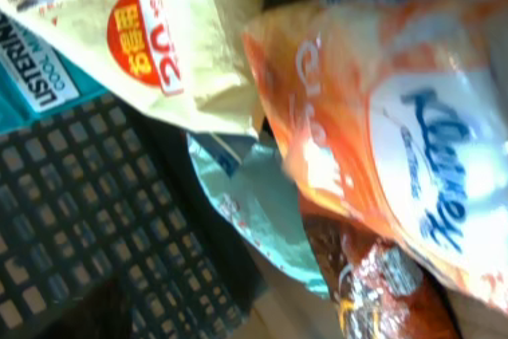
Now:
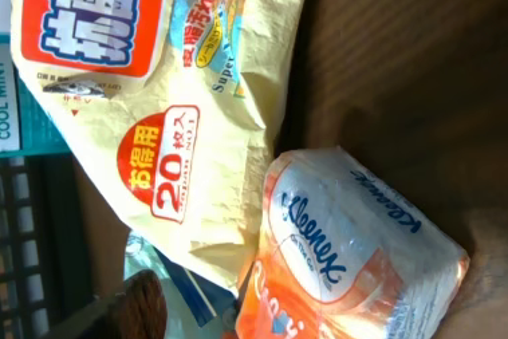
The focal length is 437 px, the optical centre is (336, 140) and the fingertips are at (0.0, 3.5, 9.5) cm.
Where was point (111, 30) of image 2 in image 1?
out of view
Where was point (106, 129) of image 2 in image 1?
[88, 26]
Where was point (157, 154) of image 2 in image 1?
[144, 32]
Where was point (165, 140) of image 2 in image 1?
[145, 14]
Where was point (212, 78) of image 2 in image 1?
out of view
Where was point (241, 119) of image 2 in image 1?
out of view
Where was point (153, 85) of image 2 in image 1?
out of view
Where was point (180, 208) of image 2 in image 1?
[180, 73]
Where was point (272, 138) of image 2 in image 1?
out of view
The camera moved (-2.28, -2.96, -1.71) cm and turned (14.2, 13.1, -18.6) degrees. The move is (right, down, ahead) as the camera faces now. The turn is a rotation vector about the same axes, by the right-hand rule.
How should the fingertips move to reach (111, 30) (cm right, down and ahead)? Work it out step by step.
In image 1: out of view, so can't triangulate
Depth ≈ 15.0 cm
Right of the camera = (x − centre x) × depth ÷ focal length = (111 − 336) × 15.0 ÷ 437 = -7.7 cm
Down from the camera = (y − centre y) × depth ÷ focal length = (30 − 140) × 15.0 ÷ 437 = -3.8 cm
From the fingertips = (right, down, depth) − fingertips = (-7.7, -3.8, 15.0) − (0.0, 3.5, 9.5) = (-7.7, -7.3, 5.5) cm
Between the fingers? no
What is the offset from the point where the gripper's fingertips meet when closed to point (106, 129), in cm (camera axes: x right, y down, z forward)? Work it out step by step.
In image 1: (88, 26)
Lens distortion: small
With the camera's turn undone = (88, 26) rotated by (-14.2, -13.1, 18.6) degrees = (-3, 30)
Disparity in x = -3 − 106 = -109 px
Pixels from centre = -3 − 336 = -339 px
Depth = (focal length × move right − pixels from centre × move ahead) ÷ disparity = (437 × (-2.28) − (-339) × (-1.71)) ÷ (-109) = (-996.36 − 579.69) ÷ (-109) = -1576.05 ÷ (-109) = 14.5 cm
Right of the camera = (x − centre x) × depth ÷ focal length = (106 − 336) × 14.5 ÷ 437 = -7.6 cm
Down from the camera = (y − centre y) × depth ÷ focal length = (129 − 140) × 14.5 ÷ 437 = -0.4 cm
From the fingertips = (right, down, depth) − fingertips = (-7.6, -0.4, 14.5) − (0.0, 3.5, 9.5) = (-7.6, -3.9, 5.0) cm
Between the fingers? no
